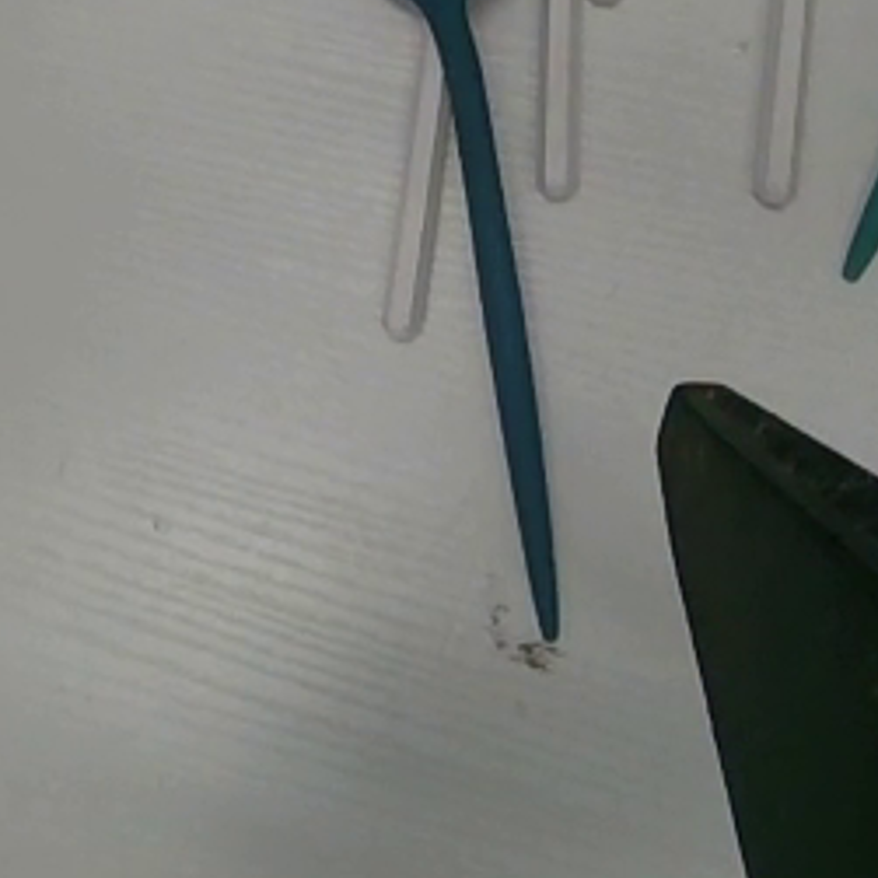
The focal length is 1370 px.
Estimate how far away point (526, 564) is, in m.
0.281
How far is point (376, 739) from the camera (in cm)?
29.0
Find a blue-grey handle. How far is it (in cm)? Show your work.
Location: (452, 36)
Opposite edges: (450, 13), (559, 630)
Span in pixels = sqrt((559 - 450)^2 + (630 - 13)^2) = 627 px
Actual span ≈ 12.7 cm
Distance from the camera = focal length * actual span / span in pixels = 1370 * 12.7 / 627 = 27.7 cm
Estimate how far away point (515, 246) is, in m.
0.275
